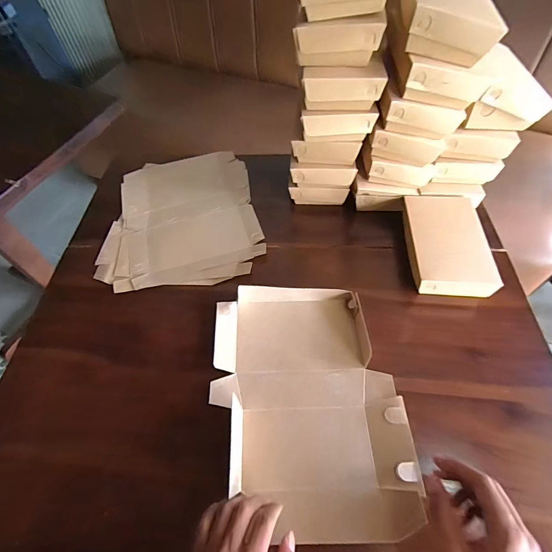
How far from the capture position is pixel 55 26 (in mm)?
1744

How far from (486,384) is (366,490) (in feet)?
0.743

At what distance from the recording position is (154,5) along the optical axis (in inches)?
57.82

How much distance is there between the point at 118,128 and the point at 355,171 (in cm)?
128.4

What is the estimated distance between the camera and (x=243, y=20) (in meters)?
1.358

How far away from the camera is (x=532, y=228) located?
1051mm

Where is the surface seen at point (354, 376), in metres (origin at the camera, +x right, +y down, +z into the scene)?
(0.107, 0.138, 0.481)

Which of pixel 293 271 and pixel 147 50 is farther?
pixel 147 50

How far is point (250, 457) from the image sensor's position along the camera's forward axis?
429mm

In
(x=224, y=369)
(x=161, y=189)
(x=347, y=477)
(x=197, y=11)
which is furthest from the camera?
(x=197, y=11)

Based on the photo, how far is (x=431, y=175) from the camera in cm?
59.8

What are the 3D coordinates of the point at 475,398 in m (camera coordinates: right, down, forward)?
(0.271, 0.167, 0.482)

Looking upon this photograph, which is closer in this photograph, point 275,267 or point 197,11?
point 275,267

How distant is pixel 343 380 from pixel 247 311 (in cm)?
17.0

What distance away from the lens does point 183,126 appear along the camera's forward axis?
5.852 ft

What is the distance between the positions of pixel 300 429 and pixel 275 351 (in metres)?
0.108

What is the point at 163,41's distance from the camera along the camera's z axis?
1.552m

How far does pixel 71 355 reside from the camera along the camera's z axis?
510mm

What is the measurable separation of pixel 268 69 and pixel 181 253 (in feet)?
3.958

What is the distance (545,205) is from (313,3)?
1004mm

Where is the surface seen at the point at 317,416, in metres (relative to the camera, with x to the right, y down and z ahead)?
(0.054, 0.185, 0.459)

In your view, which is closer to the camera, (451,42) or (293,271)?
(451,42)

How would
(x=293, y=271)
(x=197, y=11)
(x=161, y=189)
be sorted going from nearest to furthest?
(x=293, y=271), (x=161, y=189), (x=197, y=11)
